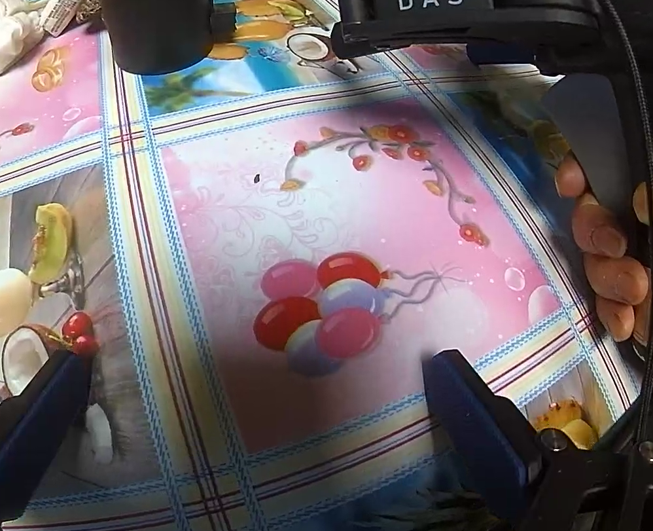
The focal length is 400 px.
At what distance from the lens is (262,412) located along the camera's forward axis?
0.344ft

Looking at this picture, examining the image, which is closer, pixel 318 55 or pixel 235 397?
pixel 235 397

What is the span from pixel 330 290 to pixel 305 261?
0.013 meters

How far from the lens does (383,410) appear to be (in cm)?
11.0

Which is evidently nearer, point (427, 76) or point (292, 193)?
point (292, 193)

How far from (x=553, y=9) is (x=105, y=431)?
0.548 feet

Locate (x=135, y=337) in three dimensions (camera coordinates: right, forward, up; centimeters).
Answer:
(-5.6, 10.9, -2.2)

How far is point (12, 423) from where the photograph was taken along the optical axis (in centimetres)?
6.2

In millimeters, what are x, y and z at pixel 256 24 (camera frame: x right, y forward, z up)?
(-37, 209, 144)

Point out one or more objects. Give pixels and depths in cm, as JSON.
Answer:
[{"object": "patterned tablecloth", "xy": [343, 213], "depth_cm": 14.3}, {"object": "black cylinder", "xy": [156, 17], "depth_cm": 14.7}]

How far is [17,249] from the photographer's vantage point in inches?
4.53

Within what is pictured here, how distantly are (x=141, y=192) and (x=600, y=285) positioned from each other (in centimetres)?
17.8

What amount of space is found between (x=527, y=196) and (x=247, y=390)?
14.1 centimetres

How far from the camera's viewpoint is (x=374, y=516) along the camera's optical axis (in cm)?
9.4

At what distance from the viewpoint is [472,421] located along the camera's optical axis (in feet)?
0.287

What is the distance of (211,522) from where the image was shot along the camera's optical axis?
0.087 m

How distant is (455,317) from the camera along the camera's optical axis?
0.129 metres

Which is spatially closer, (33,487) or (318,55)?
(33,487)
